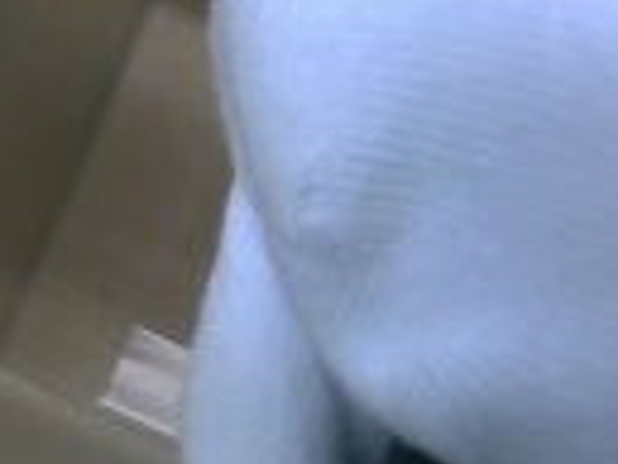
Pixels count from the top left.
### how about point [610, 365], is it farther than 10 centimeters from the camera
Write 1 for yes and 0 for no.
0

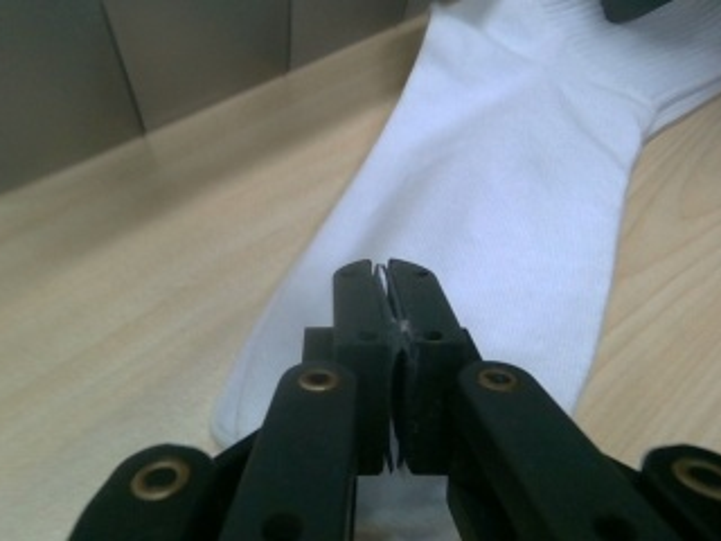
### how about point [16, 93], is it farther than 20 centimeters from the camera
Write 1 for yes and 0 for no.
0

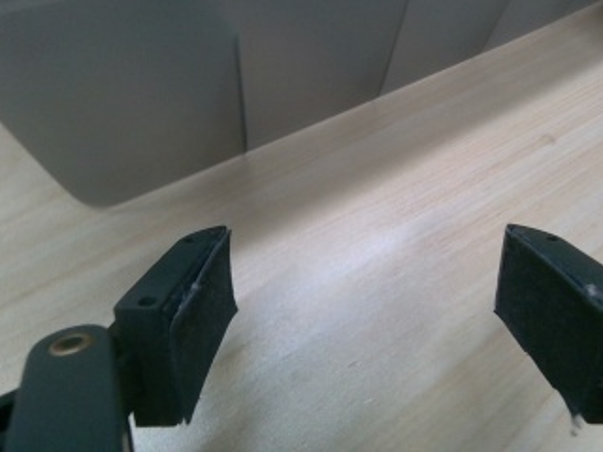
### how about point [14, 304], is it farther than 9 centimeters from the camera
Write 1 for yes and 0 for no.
1

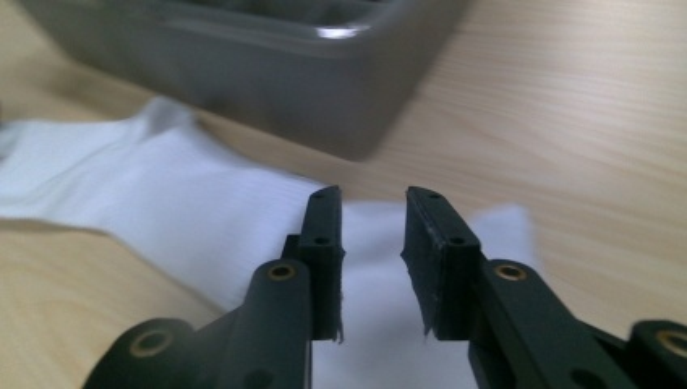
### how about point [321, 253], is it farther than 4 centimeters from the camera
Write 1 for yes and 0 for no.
1

